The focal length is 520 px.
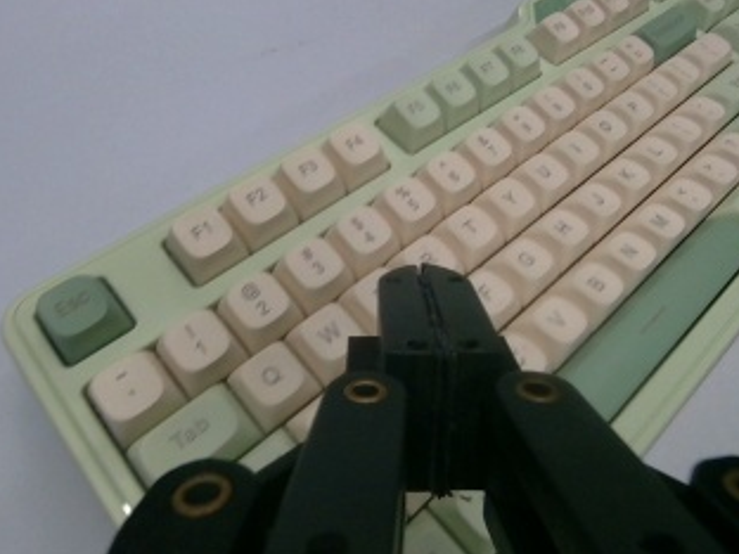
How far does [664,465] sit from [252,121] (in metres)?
0.20

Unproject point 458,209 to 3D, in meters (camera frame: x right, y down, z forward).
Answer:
(0.029, -0.022, 0.169)

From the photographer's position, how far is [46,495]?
14.0 cm

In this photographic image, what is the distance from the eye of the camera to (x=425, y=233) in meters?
0.16

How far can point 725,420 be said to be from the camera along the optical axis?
0.537ft

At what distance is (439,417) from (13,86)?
25.7 cm

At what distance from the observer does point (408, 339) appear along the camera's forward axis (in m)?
0.08

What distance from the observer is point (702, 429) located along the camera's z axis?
16.2 centimetres

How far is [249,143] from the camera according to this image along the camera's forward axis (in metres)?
0.22

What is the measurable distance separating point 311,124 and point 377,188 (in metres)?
0.07

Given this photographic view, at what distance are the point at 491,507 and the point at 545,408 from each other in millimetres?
20

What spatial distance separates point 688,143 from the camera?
0.629 feet

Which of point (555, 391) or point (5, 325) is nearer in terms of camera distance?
point (555, 391)

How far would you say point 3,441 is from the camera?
5.79 inches

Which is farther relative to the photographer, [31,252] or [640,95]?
[640,95]

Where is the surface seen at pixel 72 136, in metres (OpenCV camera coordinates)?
(-0.127, -0.060, 0.217)

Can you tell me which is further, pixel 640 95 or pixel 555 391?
pixel 640 95

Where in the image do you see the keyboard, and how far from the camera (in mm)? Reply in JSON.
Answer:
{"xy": [600, 195], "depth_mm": 174}
